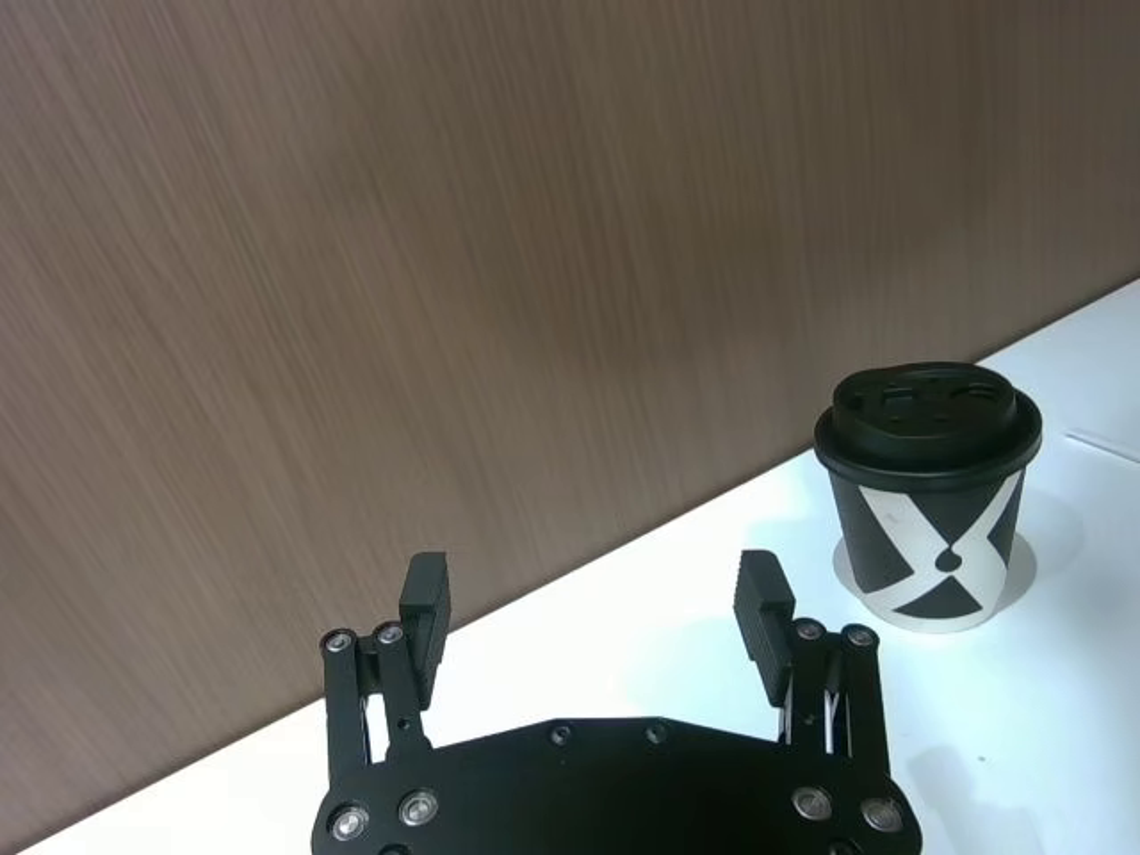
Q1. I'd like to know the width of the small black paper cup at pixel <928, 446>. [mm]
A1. 79 mm.

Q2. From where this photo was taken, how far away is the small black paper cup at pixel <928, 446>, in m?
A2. 0.277 m.

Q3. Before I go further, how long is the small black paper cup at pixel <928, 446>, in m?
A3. 0.122 m.

